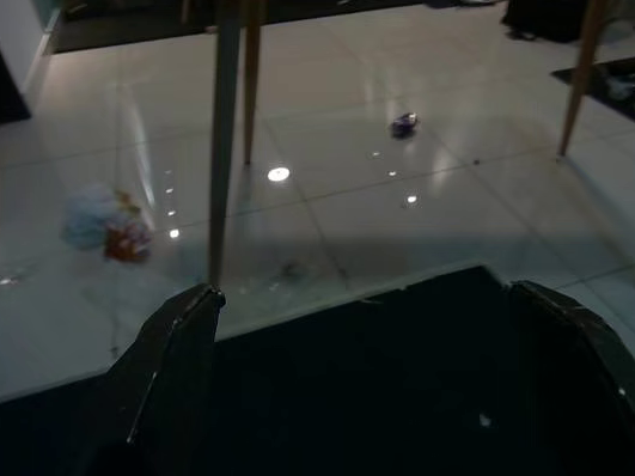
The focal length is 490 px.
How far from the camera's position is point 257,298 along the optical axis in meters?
1.15

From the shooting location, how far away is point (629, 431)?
0.225 ft

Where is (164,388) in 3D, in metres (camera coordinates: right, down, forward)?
(-0.024, 0.024, 0.077)

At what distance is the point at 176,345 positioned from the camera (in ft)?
0.28

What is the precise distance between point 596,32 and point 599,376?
1.49 m

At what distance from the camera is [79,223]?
1296mm

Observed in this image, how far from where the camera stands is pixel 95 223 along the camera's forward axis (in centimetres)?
129.1

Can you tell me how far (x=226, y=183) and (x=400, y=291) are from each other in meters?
0.47

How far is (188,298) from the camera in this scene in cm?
10.0

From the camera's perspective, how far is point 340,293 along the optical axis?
3.799 ft

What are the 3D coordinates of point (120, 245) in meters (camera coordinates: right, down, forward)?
(-0.496, 0.020, 1.243)

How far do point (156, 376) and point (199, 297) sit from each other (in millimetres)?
26

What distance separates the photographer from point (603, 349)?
0.08 m

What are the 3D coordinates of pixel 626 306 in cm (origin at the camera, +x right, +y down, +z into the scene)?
(71.5, 16.0, 111.0)

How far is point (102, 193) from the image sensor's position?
4.387 ft
